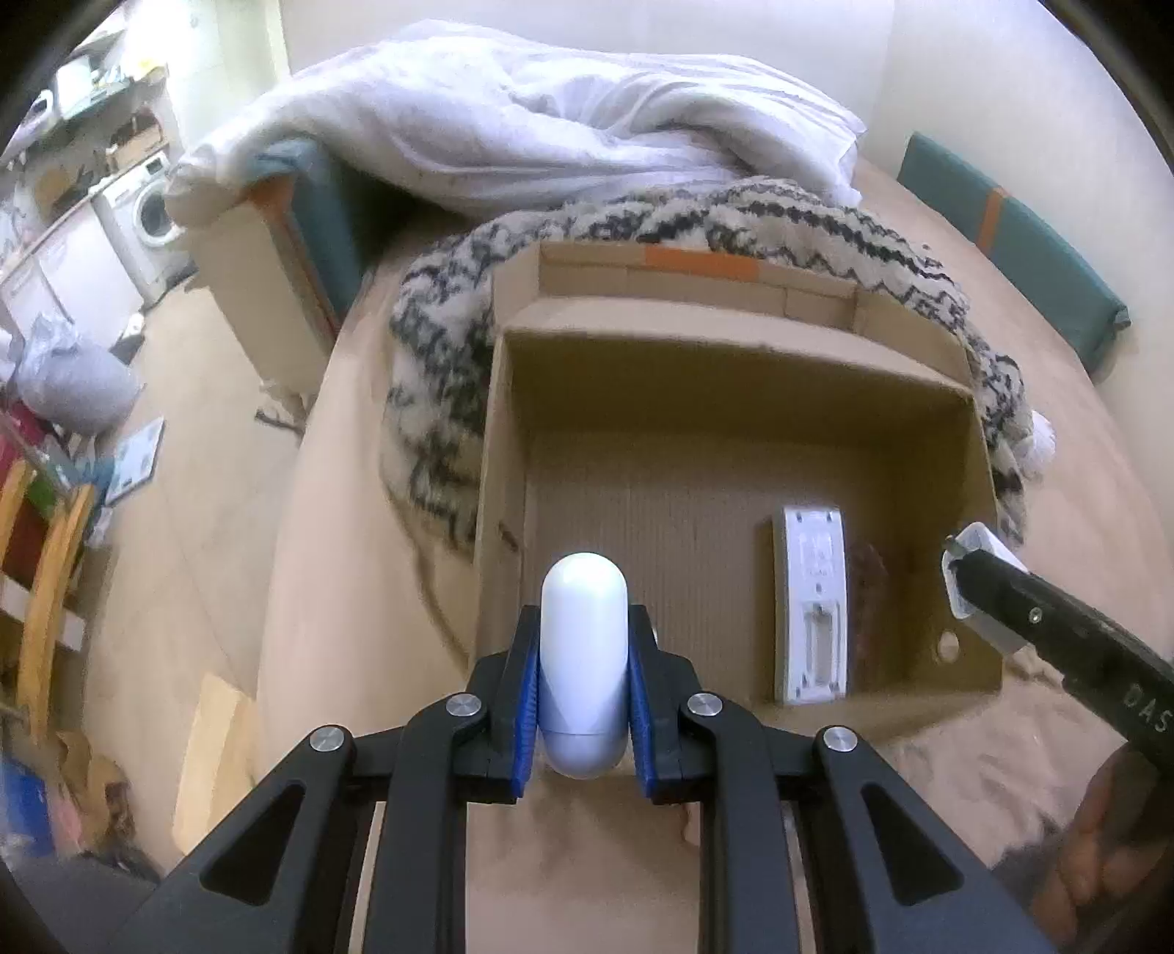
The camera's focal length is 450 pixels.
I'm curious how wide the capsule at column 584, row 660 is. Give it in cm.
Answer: 2.0 cm
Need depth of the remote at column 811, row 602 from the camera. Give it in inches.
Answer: 9.8 in
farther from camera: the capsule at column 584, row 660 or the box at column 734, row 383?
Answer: the box
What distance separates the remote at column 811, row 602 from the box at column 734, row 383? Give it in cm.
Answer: 14.0 cm
